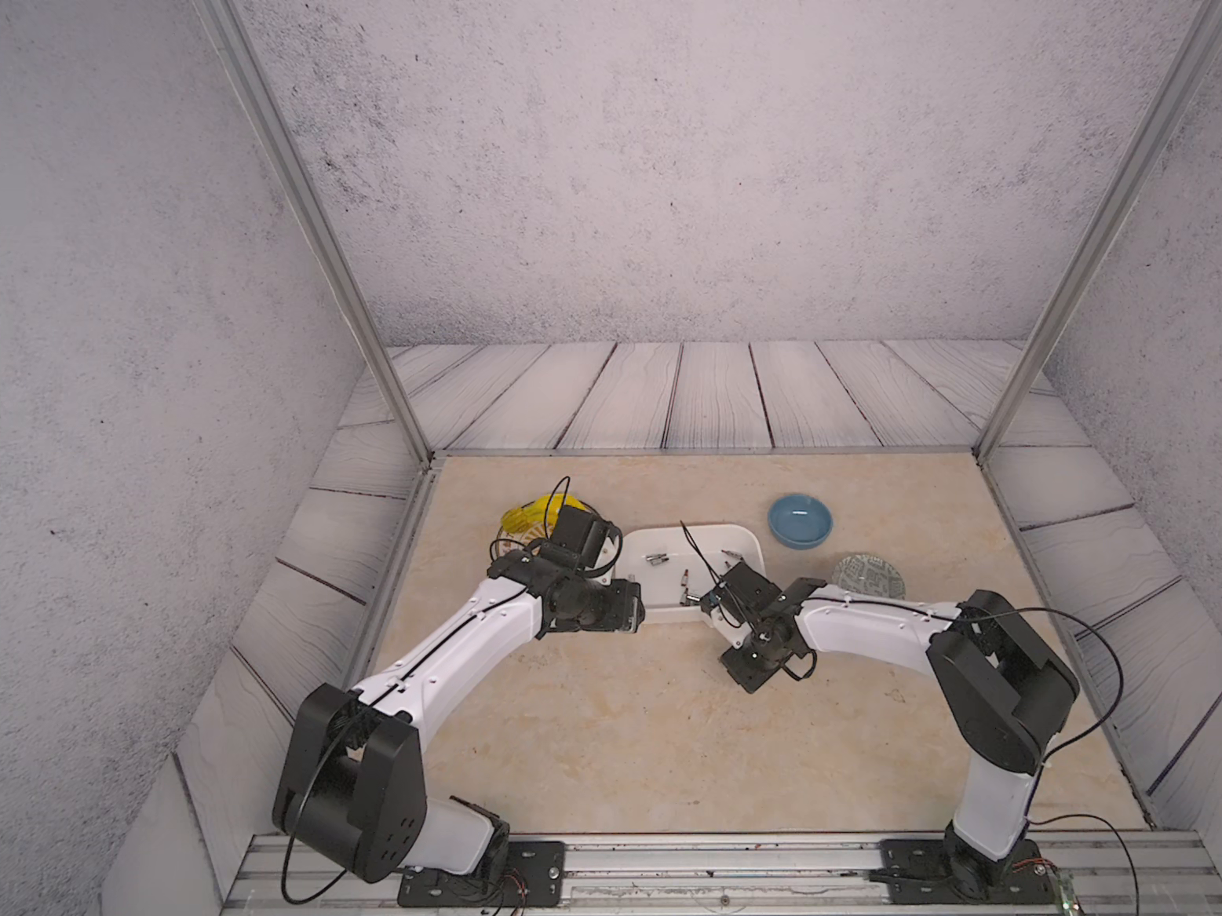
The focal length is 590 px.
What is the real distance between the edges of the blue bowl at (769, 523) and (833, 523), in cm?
11.5
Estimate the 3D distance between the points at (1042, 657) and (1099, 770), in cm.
49.0
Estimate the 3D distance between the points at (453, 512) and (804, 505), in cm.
66.5
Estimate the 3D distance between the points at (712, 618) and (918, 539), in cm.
46.9
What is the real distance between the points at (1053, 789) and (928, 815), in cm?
18.2
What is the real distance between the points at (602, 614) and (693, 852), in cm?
33.7
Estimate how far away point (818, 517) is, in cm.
109.0
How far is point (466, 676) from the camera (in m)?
0.500
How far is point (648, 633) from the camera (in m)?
0.967
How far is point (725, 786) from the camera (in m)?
0.817
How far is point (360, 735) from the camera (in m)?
0.461
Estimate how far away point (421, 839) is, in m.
0.473
